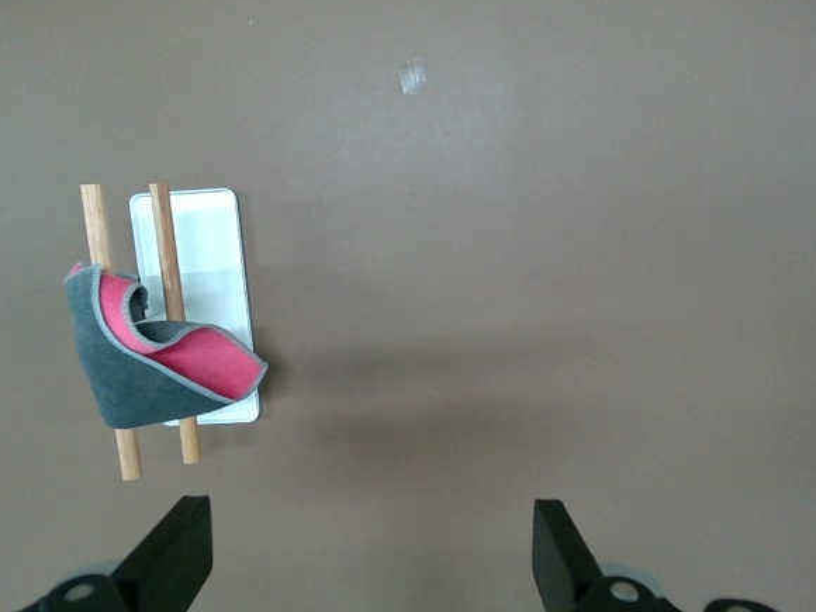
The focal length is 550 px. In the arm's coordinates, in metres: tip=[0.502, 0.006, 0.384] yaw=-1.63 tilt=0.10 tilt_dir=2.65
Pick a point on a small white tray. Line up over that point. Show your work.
Small white tray: at (206, 213)
Going straight down, the gripper lands at: (416, 294)
Error right in the image ~ -0.206 m
Error up in the image ~ 0.085 m
Image right, in the arm's axes = (cos(yaw), sin(yaw)) = (cos(-1.63), sin(-1.63)) = (-0.059, -0.998)
Image up, in the arm's axes = (-sin(yaw), cos(yaw)) = (0.998, -0.059)
Move = error right * image right + error up * image up = -0.206 * (-0.059, -0.998) + 0.085 * (0.998, -0.059) = (0.097, 0.201) m
Goal = tip + move = (0.502, 0.006) + (0.097, 0.201) = (0.599, 0.207) m
Distance to move = sqrt(0.097**2 + 0.201**2) = 0.223 m
Lined up to begin with (within 0.02 m)? 0.223 >= 0.02, so no
